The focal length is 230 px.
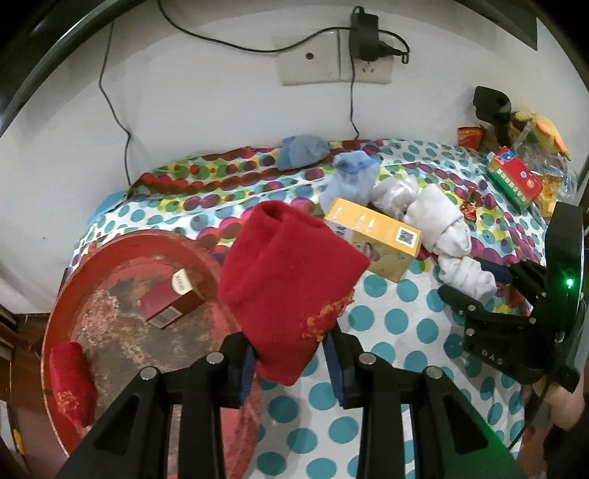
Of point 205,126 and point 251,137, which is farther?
point 251,137

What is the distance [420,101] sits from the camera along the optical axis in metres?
0.276

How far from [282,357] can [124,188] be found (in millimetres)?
428

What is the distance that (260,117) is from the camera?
0.294 meters

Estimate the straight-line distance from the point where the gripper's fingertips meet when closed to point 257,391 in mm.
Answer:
62

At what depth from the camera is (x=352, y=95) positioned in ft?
0.899

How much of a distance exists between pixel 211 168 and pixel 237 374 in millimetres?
329

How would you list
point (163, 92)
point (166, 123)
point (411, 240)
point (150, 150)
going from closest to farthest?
point (411, 240) → point (163, 92) → point (166, 123) → point (150, 150)

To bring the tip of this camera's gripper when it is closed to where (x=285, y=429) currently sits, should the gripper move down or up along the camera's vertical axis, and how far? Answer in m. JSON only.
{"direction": "down", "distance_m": 0.106}

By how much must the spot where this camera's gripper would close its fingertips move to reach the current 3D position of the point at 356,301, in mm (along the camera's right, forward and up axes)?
(61, 69, -9)

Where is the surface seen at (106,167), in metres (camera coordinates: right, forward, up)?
(-0.337, 0.289, 0.158)

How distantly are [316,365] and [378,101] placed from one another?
37.5cm

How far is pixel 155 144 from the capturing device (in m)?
0.290

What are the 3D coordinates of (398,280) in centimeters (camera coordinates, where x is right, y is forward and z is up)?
(10.4, 20.0, -2.5)

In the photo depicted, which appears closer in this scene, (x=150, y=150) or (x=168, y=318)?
(x=168, y=318)

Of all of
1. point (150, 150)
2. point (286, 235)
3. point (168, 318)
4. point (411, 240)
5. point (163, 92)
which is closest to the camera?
point (286, 235)

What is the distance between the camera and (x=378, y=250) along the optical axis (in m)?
0.182

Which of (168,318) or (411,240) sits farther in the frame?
(168,318)

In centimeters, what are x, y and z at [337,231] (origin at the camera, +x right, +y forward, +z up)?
(4.1, 19.5, 2.0)

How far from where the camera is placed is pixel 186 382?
0.058 meters

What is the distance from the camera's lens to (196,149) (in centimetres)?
31.6

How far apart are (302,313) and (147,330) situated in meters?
0.205

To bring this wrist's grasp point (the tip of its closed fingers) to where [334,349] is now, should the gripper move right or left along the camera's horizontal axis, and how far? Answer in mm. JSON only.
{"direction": "right", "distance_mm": 18}

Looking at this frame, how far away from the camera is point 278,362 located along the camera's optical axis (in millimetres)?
95

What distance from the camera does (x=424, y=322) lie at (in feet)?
0.585

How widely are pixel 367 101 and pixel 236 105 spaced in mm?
201

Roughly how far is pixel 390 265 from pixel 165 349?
0.231 metres
